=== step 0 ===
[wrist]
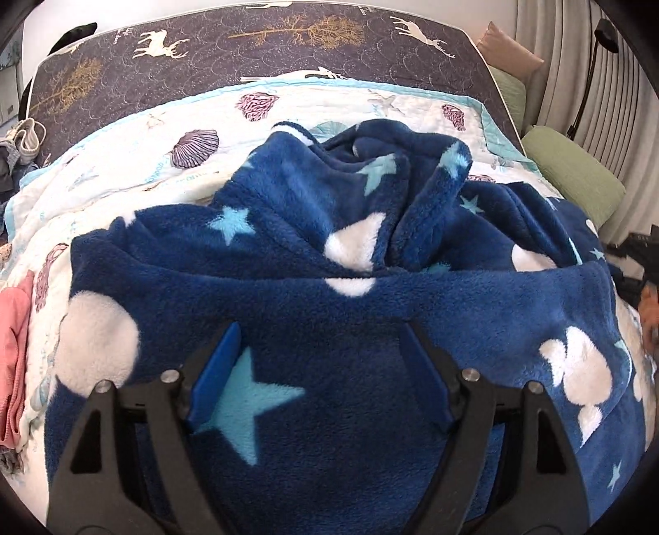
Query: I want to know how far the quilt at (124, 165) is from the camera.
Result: About 37.5 centimetres.
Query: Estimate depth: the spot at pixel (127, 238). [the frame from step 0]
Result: Somewhere near 11.6 centimetres.
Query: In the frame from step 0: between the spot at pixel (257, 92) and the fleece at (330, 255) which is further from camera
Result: The spot at pixel (257, 92).
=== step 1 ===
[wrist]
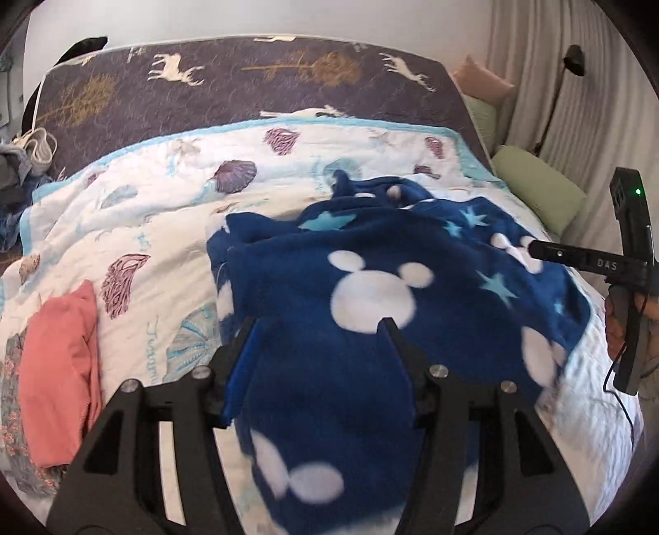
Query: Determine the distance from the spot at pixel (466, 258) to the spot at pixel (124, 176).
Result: Roughly 70.7 centimetres.
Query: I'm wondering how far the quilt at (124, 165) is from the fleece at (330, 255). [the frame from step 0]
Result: ~50.6 centimetres
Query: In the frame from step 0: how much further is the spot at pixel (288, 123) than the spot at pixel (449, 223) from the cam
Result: The spot at pixel (288, 123) is 4.1 centimetres farther back.
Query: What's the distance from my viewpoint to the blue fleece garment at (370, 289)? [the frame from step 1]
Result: I'd estimate 18.6 centimetres.
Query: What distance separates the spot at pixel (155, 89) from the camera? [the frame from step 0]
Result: Looks like 47.9 centimetres.
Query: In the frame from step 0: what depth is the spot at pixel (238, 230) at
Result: 13.6 centimetres.
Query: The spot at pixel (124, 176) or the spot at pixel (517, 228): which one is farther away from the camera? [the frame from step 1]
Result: That would be the spot at pixel (124, 176).
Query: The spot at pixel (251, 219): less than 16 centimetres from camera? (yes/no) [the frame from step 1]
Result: No.
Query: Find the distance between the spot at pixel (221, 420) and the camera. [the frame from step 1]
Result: Depth: 5.9 centimetres.
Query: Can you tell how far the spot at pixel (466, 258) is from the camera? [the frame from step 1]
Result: I'd estimate 21.2 centimetres.
